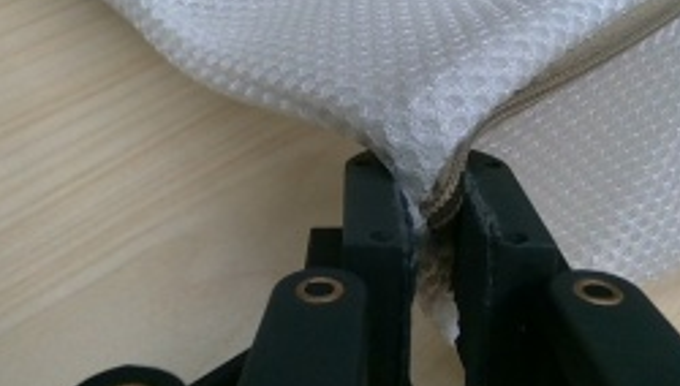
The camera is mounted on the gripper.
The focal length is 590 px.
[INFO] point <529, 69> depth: 3.7 inches
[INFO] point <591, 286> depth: 2.8 inches
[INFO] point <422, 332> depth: 5.6 inches
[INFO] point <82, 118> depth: 6.9 inches
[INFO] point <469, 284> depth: 3.4 inches
